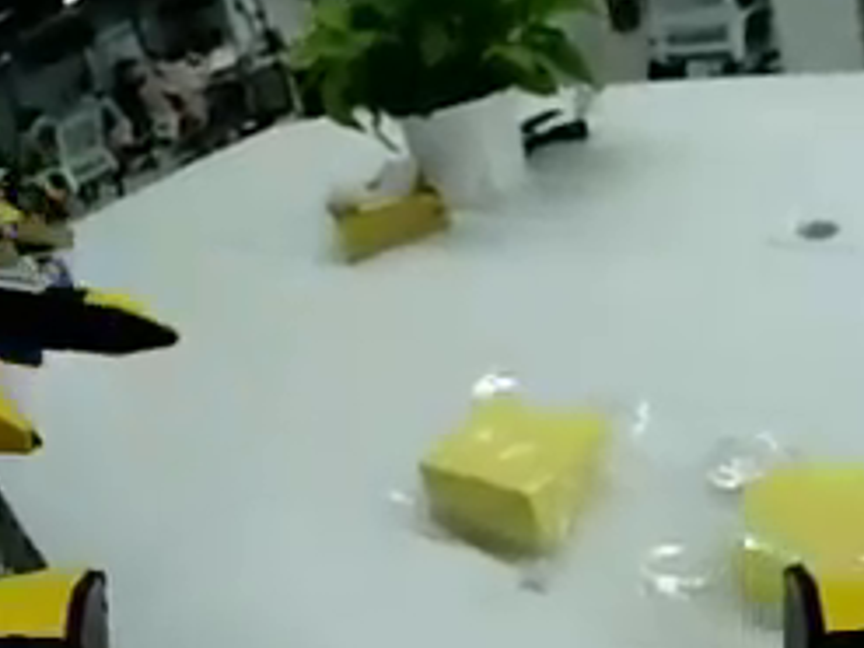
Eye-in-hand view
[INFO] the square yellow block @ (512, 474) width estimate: 9 cm
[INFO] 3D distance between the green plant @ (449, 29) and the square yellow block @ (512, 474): 58 cm
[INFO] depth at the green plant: 81 cm
